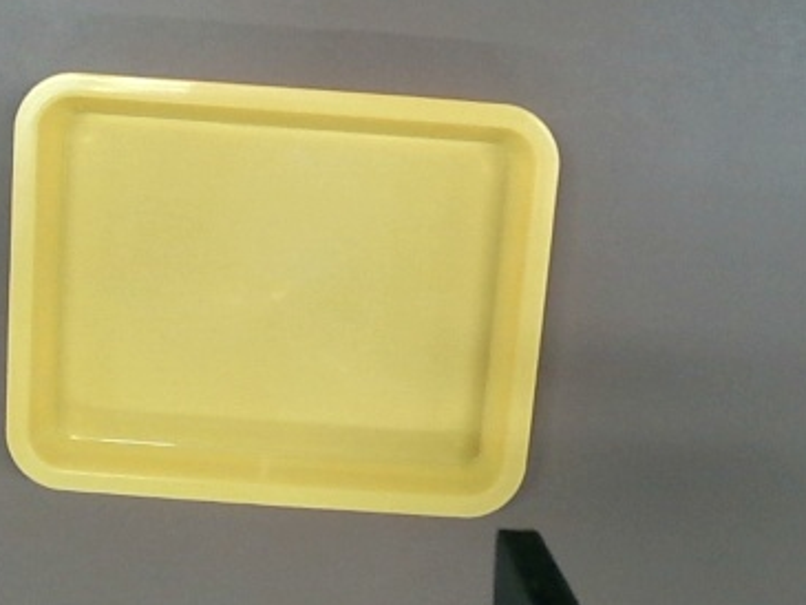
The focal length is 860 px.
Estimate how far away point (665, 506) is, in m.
0.58
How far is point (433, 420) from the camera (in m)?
0.57
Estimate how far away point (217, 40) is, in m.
0.54
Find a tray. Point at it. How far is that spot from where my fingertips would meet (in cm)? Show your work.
Where the fingertips would meet: pixel (254, 550), depth ~ 16.4 cm
Tray: pixel (281, 292), depth ~ 56.0 cm
Ahead = object depth - fingertip depth = 56.0 - 16.4 = 39.6 cm
Right of the fingertips ~ -0.8 cm
Down from the fingertips ~ -2.5 cm
Distance = sqrt(ahead**2 + right**2 + down**2) = sqrt(39.6**2 + (-0.8)**2 + (-2.5)**2) = 39.7 cm
